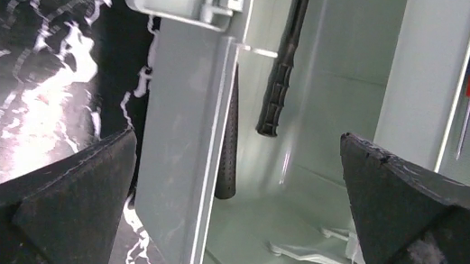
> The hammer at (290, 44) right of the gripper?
Yes
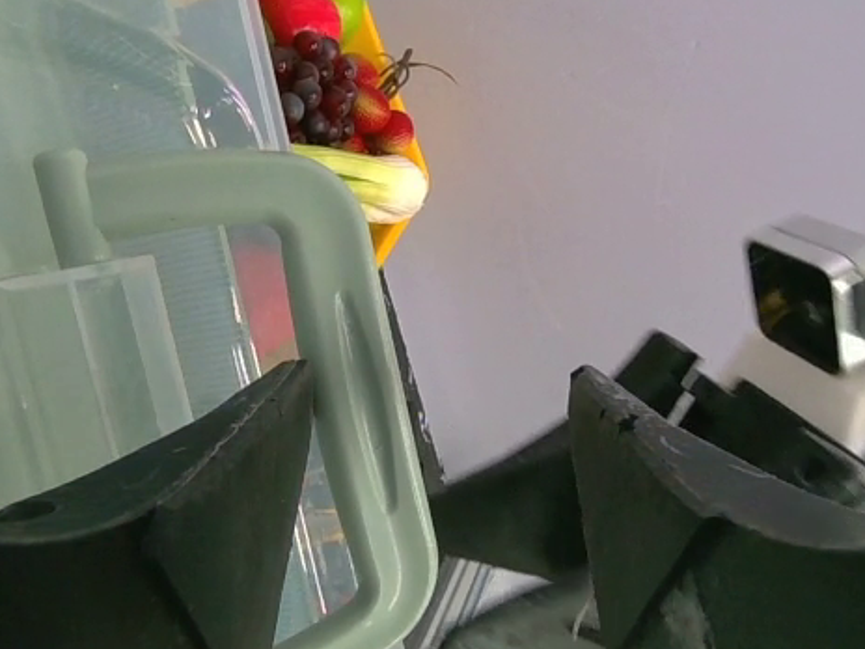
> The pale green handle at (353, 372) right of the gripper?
No
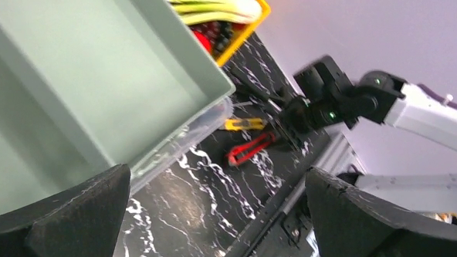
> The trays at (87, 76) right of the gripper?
No
